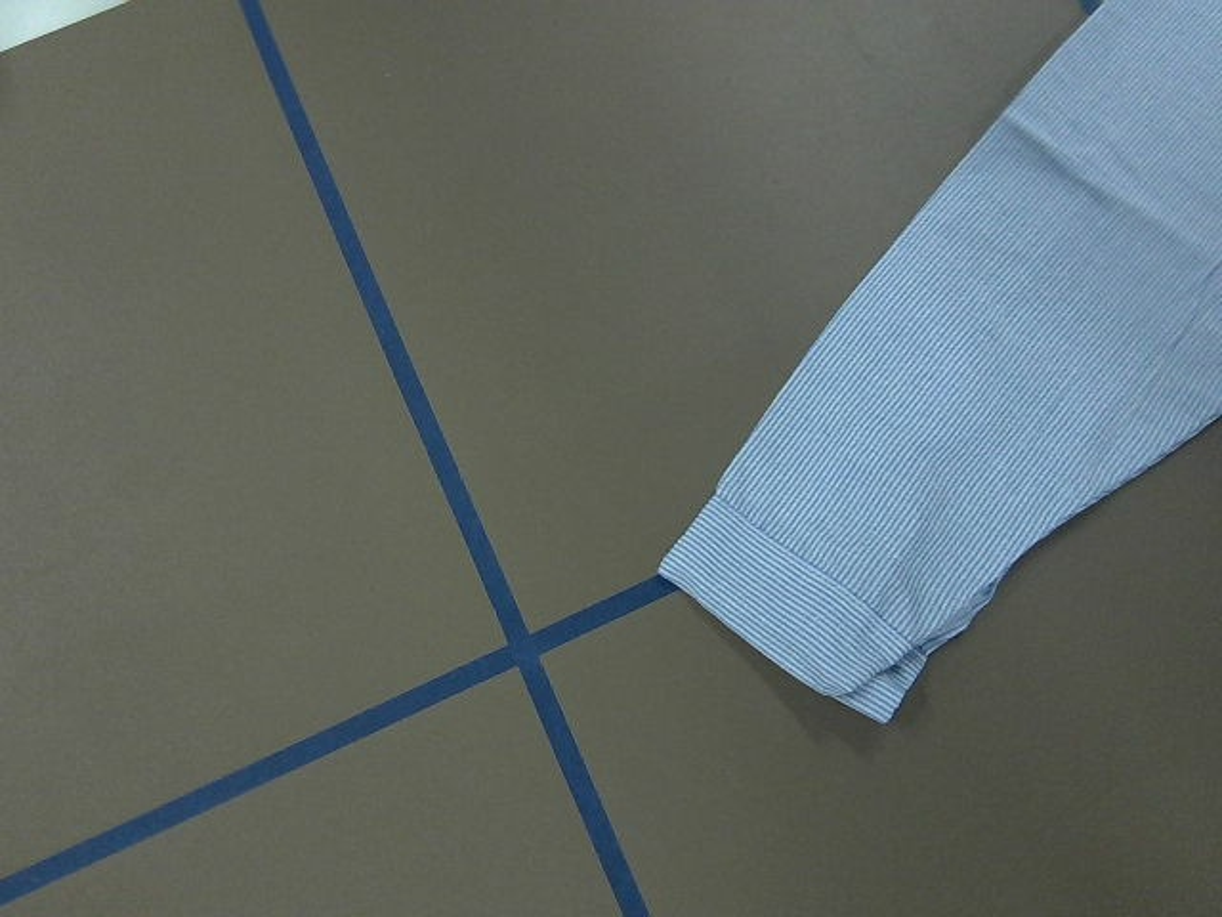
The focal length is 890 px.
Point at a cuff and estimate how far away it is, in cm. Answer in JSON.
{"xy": [757, 587], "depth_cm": 38.8}
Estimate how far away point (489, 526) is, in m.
0.40
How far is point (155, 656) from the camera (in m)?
0.39
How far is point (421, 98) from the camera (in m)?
0.45
